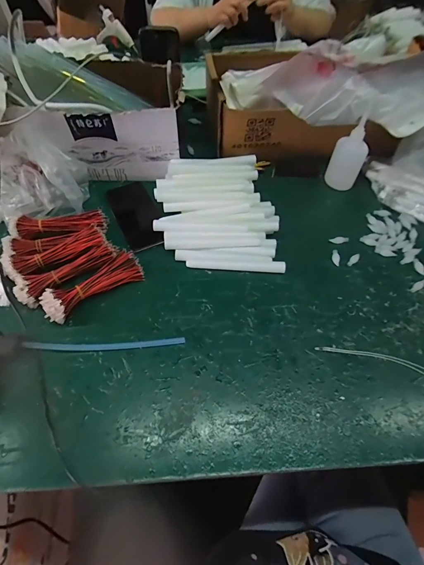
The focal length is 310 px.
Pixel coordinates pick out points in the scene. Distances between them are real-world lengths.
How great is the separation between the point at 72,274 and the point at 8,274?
81 millimetres

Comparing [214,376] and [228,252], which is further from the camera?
[228,252]

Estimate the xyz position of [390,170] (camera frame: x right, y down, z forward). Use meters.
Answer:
(0.334, -0.209, 0.585)

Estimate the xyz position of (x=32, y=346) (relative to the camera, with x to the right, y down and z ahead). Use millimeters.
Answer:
(-232, 82, 403)

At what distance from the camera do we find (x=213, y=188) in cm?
54.5

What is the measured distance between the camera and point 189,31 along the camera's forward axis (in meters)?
0.94

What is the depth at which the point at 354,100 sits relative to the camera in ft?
1.60

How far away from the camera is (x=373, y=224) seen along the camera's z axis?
55.0 cm

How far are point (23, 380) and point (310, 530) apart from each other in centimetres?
42.7

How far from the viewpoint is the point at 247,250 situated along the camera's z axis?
0.51m

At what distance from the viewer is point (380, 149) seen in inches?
22.63

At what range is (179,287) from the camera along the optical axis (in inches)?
18.47

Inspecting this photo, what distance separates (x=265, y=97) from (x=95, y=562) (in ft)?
3.75

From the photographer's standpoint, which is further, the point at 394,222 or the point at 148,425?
the point at 394,222

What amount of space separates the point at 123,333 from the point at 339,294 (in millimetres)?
320

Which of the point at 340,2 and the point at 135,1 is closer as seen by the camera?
the point at 135,1

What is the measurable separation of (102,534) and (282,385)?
74.1 cm

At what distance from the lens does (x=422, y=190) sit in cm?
56.2

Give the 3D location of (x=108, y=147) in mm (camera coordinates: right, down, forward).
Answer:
(-179, -233, 540)

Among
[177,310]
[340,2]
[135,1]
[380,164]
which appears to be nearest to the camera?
[177,310]

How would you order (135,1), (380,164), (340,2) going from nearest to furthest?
(380,164) < (135,1) < (340,2)

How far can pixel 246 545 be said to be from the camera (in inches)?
19.86

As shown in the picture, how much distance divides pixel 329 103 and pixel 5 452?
0.66m
